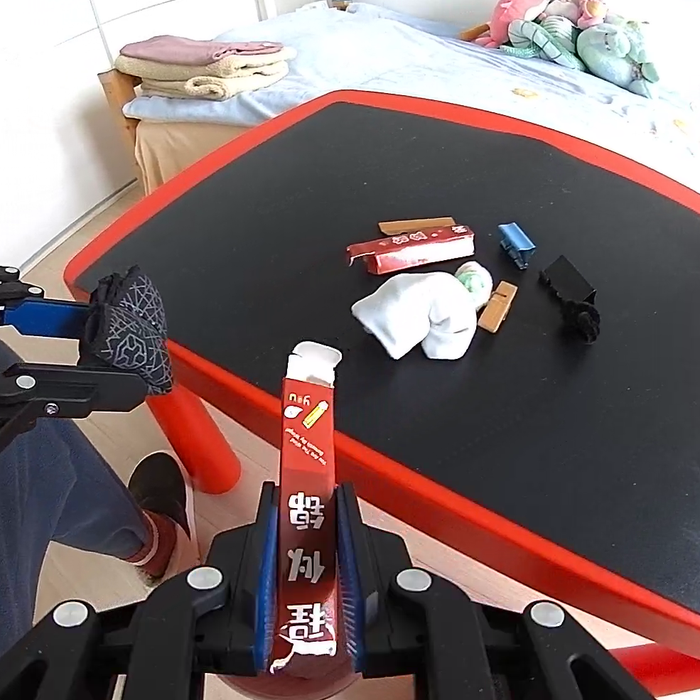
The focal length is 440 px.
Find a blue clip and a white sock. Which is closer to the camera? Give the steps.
Blue clip: at (519, 247), depth: about 26.6 cm
White sock: at (428, 308), depth: about 22.1 cm
Depths: 22.1 < 26.6
Closer: white sock
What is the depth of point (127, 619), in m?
0.069
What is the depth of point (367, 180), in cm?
37.1
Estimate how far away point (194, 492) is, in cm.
72.2
